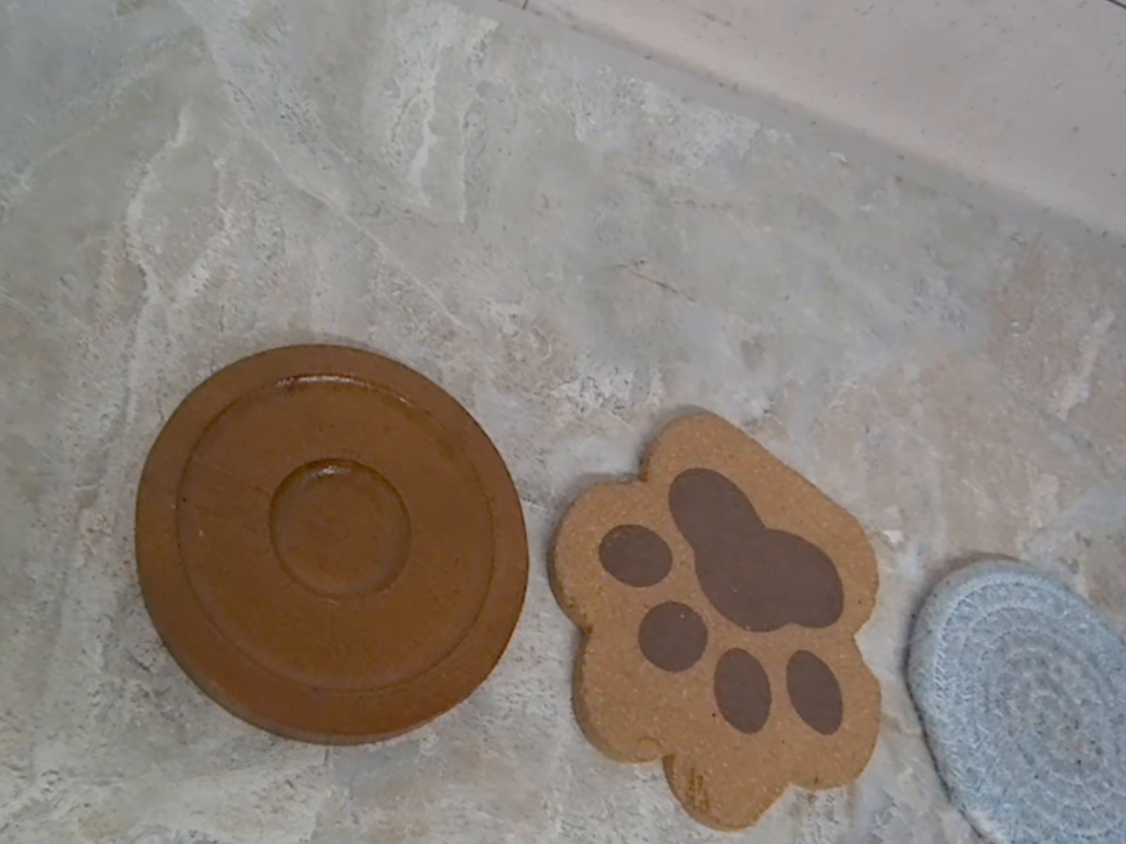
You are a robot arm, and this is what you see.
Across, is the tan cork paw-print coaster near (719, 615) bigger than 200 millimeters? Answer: No.
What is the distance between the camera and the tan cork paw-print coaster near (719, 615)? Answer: 28.8 centimeters.
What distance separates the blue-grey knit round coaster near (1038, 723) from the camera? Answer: 31.2 centimeters.
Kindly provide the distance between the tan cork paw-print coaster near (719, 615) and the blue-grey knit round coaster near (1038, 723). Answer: 12.3 centimeters.
